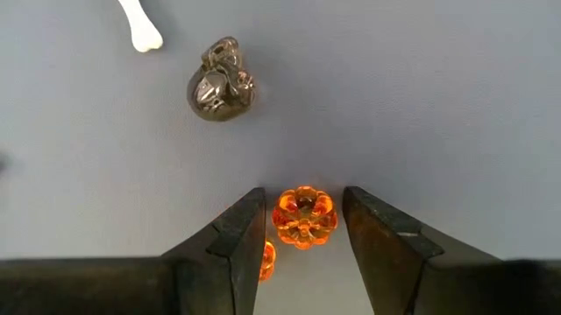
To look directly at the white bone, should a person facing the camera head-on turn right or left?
right
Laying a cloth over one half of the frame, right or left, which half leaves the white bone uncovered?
right
